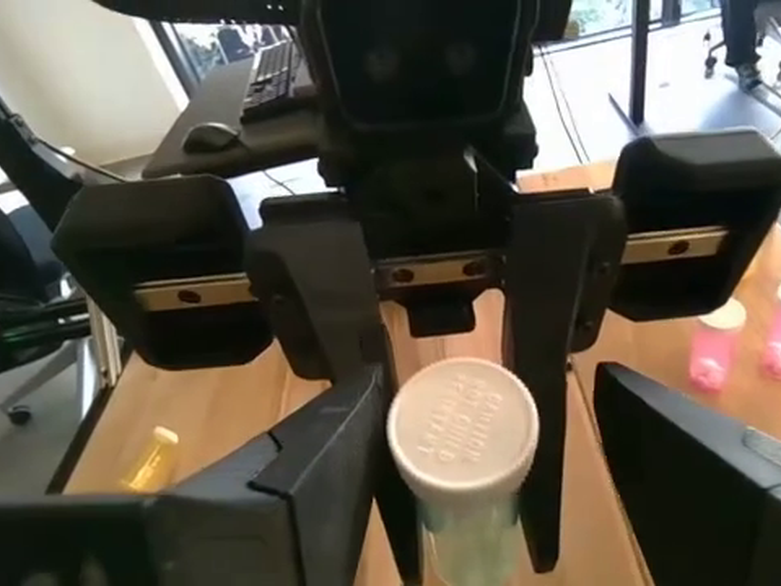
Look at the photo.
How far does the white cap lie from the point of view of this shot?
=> About 9.0 cm.
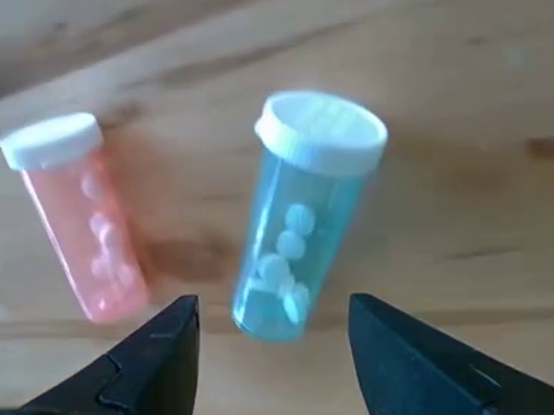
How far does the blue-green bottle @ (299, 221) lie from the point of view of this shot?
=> About 10.7 cm.
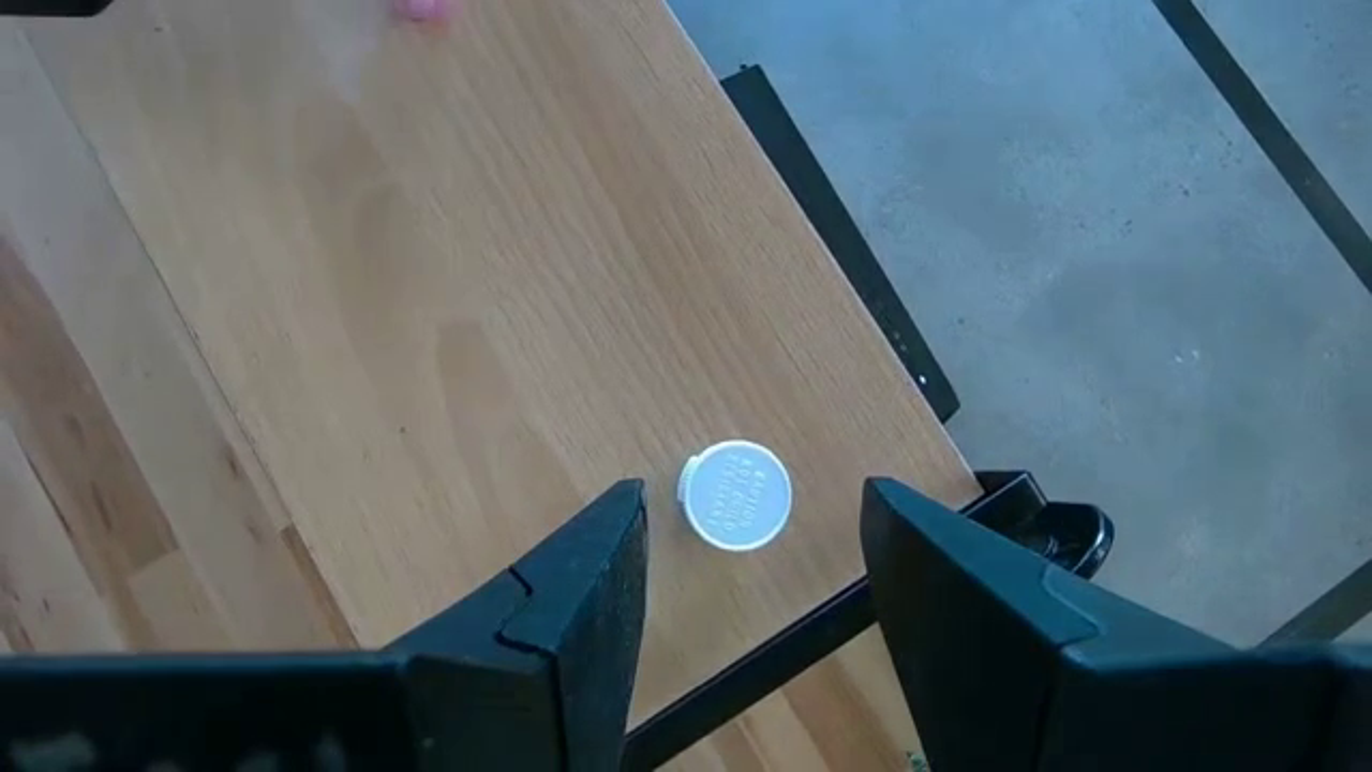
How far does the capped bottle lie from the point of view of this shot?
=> About 16.6 cm.
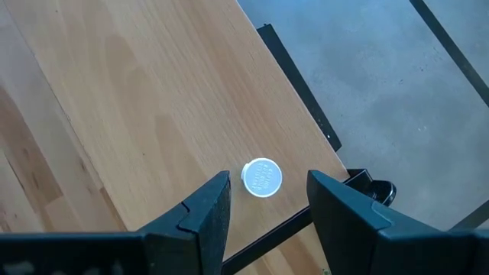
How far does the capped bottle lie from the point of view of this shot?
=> About 16.6 cm.
